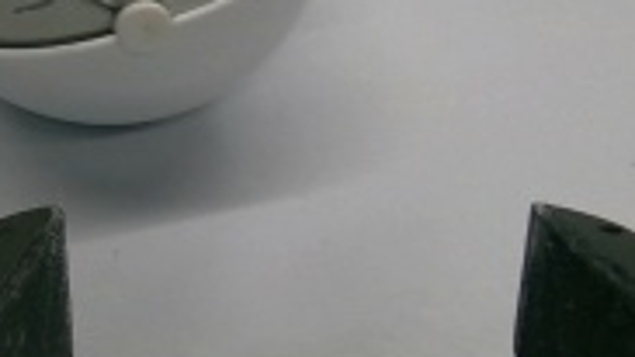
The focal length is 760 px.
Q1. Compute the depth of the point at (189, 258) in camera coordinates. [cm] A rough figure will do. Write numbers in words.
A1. fifteen centimetres

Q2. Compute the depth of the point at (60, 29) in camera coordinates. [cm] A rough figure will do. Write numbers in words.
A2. thirteen centimetres

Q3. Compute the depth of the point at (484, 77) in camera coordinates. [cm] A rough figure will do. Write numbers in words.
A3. twenty-one centimetres

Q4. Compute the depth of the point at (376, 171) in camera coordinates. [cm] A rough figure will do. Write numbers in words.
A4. eighteen centimetres

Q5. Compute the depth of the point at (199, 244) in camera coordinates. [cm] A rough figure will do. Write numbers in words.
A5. sixteen centimetres

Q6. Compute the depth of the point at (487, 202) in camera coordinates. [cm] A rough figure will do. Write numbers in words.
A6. eighteen centimetres

